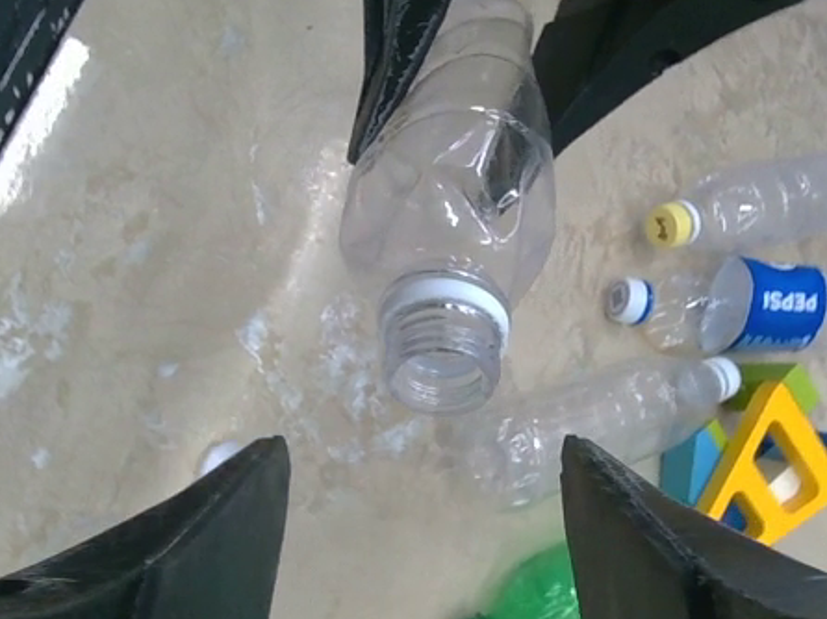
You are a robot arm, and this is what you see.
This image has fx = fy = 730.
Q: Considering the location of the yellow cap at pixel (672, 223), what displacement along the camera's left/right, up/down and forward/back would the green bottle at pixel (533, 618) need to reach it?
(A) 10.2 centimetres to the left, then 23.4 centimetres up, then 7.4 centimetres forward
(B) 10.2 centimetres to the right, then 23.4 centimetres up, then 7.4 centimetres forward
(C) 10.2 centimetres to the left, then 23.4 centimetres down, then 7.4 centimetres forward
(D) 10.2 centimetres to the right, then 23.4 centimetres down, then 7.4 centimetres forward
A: (B)
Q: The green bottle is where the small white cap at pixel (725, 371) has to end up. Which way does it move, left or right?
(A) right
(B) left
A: (B)
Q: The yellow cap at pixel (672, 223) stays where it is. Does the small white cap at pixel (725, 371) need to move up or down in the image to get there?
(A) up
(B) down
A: (A)
